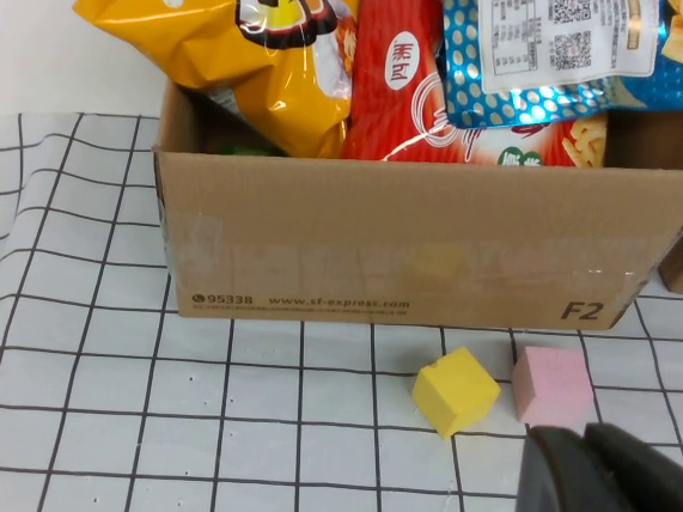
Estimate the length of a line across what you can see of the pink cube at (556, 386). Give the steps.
Real span ≈ 4.6 cm
Edges: (513, 386), (591, 386)
Span in the image = 591 - 513 = 78 px
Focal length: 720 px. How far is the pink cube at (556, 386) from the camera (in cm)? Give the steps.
Distance = focal length * real span / span in the image = 720 * 4.6 / 78 = 42.5 cm
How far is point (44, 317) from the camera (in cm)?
49.4
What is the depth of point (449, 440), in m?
0.451
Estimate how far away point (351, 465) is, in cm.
43.7
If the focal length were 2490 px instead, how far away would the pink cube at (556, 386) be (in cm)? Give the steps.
Distance = focal length * real span / span in the image = 2490 * 4.6 / 78 = 146.8 cm
